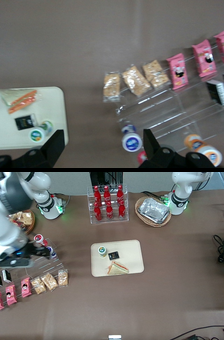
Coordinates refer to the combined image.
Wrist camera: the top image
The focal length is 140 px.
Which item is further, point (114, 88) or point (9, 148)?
point (9, 148)

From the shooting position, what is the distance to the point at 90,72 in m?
0.551

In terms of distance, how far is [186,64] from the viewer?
543mm

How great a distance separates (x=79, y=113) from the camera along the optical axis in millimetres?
574

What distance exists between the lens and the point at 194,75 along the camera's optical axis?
548 mm

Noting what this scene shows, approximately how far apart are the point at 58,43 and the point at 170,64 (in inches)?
17.35

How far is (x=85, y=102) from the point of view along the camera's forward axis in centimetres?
56.8

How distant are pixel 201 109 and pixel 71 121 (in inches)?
22.01

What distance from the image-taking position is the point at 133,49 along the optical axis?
538mm

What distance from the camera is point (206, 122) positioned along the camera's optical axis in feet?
1.878

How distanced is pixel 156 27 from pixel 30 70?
0.541m

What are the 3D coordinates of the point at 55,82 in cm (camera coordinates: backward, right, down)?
(-55.8, -24.1, -0.7)

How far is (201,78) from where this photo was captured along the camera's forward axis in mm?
503

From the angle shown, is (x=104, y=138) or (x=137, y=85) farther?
(x=104, y=138)

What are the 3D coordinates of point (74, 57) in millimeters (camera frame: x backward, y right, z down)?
(-544, -157, -109)

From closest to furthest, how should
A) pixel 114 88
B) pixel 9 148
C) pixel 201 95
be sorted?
pixel 114 88, pixel 201 95, pixel 9 148

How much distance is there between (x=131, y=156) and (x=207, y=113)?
378 millimetres
